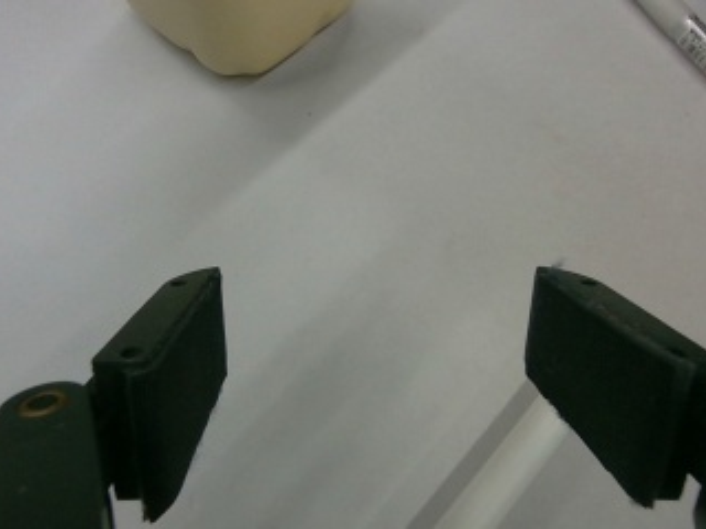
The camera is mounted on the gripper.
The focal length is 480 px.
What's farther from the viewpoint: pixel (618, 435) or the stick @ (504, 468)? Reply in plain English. Of pixel (618, 435) and the stick @ (504, 468), the more distant from the viewpoint is the stick @ (504, 468).
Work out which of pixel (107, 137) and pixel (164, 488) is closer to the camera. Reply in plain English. Checking pixel (107, 137) against pixel (164, 488), the one with less depth is pixel (164, 488).
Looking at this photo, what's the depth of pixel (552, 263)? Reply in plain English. From where the picture was taken, pixel (552, 263) is about 177 mm away.
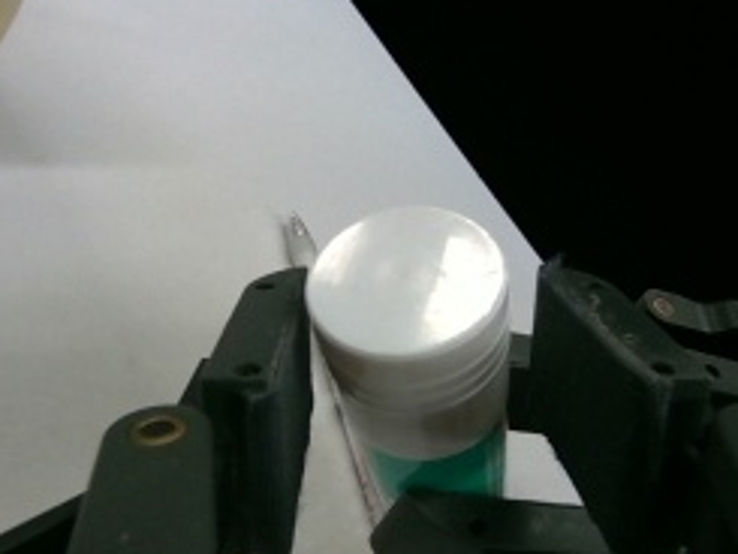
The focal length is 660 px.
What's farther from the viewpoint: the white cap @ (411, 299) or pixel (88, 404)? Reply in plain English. Of the white cap @ (411, 299) and pixel (88, 404), the more distant from the viewpoint is pixel (88, 404).
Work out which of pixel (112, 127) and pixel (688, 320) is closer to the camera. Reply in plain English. Checking pixel (112, 127) against pixel (688, 320), the one with less depth is pixel (688, 320).
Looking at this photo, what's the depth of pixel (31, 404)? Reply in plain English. From where the picture was taken, pixel (31, 404) is about 168 mm away.
